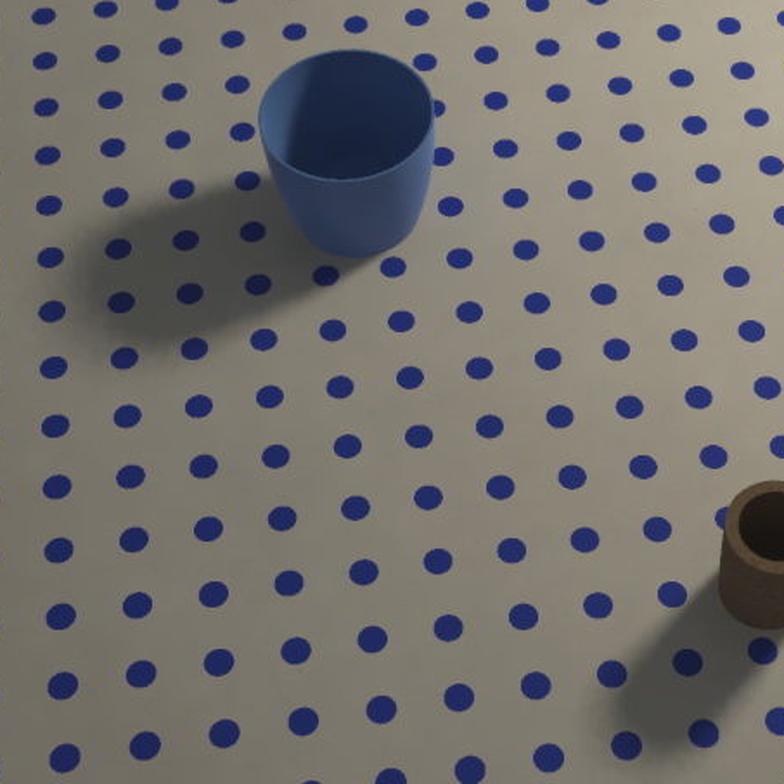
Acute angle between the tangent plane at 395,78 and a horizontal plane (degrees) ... 87
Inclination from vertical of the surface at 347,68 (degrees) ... 2
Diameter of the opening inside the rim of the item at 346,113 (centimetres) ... 6.0
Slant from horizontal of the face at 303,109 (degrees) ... 83
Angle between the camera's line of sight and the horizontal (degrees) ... 57
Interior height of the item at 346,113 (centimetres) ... 5.0
